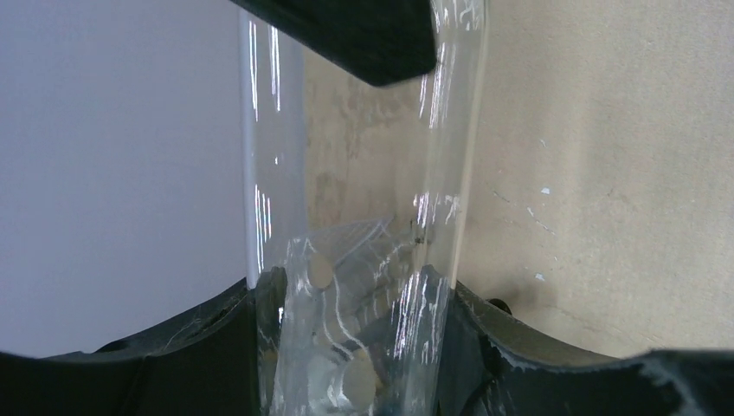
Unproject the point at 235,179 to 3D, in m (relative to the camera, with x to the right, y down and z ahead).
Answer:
(-0.228, -0.053, 0.620)

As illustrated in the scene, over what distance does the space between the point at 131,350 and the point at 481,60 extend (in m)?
0.325

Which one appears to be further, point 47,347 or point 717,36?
point 47,347

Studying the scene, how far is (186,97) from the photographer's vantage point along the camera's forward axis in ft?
1.817

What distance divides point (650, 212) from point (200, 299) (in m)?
0.636

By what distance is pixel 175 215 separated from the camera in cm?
58.1

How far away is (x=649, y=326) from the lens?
243mm

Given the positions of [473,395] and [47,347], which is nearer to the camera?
[473,395]

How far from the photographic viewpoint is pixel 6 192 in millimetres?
466

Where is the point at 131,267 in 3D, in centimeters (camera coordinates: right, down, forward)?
(-36.8, 8.5, 56.2)

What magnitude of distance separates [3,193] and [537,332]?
63.4 cm

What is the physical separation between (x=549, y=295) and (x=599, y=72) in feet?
0.556

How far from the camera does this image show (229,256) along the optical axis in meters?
0.645

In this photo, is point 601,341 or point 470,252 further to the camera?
point 470,252

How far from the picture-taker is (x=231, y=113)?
59.3 cm

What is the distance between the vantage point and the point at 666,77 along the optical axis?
21.7 centimetres

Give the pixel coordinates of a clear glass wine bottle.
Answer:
(364, 173)

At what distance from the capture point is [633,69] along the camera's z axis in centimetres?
23.0
